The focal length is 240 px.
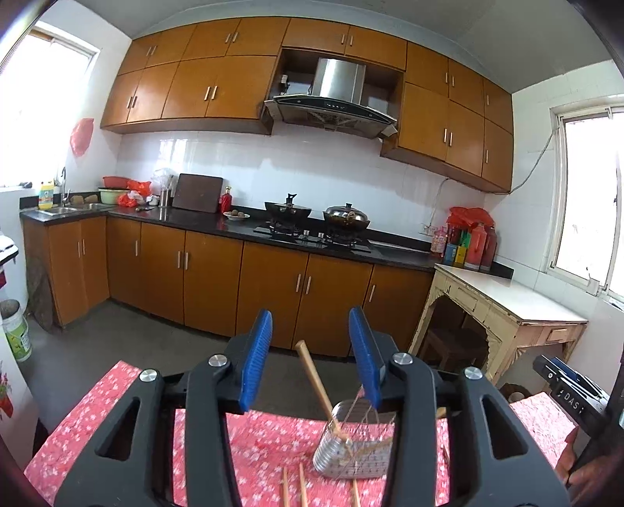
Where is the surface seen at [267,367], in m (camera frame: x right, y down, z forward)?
(-0.256, 0.663, 1.276)

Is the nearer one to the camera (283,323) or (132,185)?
(283,323)

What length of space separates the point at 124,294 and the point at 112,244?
1.235 feet

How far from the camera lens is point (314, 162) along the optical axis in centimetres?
171.0

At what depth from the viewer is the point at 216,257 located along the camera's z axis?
129.2 centimetres

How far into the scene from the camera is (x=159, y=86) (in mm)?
1213

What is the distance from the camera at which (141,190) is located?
62.67 inches

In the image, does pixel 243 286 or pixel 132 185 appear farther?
pixel 132 185

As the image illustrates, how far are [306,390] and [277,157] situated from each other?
5.174 ft

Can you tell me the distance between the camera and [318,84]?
1.313 m

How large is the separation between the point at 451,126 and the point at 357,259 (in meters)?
1.168

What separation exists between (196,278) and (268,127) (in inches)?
44.61

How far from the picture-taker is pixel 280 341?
1423 mm

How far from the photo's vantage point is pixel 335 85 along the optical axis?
130.0 centimetres

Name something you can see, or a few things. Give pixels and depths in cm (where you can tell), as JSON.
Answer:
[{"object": "chopstick", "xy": [318, 384], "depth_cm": 23.4}, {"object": "red floral cloth", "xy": [250, 452], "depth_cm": 26.6}, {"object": "wire utensil basket", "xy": [353, 449]}]

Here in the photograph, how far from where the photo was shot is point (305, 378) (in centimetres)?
125.6

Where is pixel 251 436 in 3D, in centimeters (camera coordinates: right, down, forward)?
(-9.8, 29.8, 29.9)

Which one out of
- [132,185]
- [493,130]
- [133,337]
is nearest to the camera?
[133,337]
